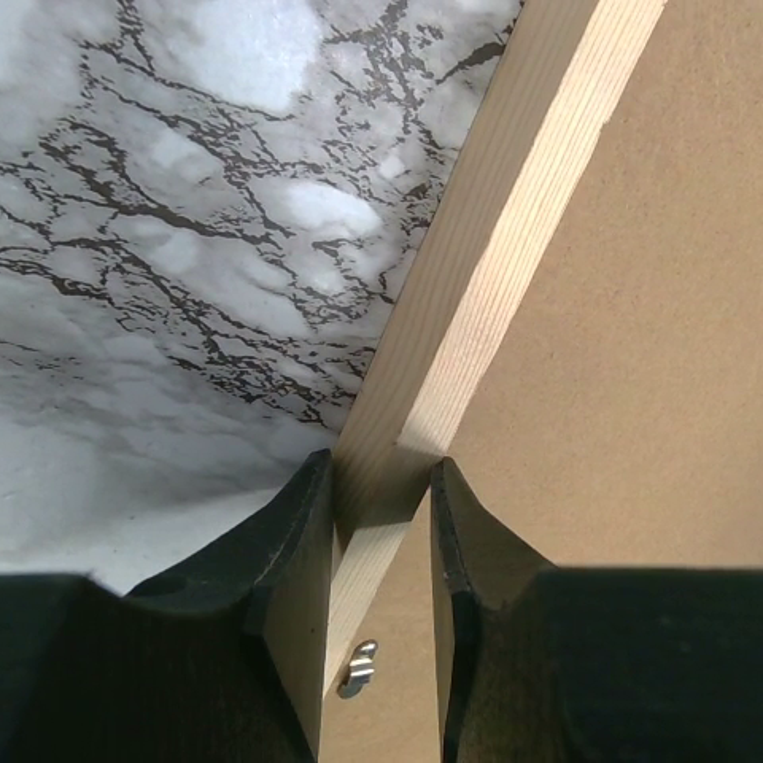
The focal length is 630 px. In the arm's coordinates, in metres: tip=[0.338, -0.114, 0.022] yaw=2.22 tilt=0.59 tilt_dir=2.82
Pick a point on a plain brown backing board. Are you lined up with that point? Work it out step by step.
Plain brown backing board: pixel (695, 398)
Where the gripper would land: (384, 468)
Offset right in the picture ≈ 0.112 m
Offset up in the picture ≈ -0.015 m (measured parallel to the ground, though from here the point appears above the landing spot)
Picture right, in the arm's axes = (cos(yaw), sin(yaw)) = (cos(2.22), sin(2.22)) = (-0.605, 0.797)
Picture up, in the arm's axes = (-sin(yaw), cos(yaw)) = (-0.797, -0.605)
Move = offset right · picture right + offset up · picture up = 0.112 · (-0.605, 0.797) + (-0.015) · (-0.797, -0.605) = (-0.056, 0.098) m
Target = tip + move = (0.338, -0.114) + (-0.056, 0.098) = (0.282, -0.016) m
Distance to move = √((-0.056)² + 0.098²) = 0.113 m
Lined up (within 0.02 m)? 0.113 ≥ 0.02, so no
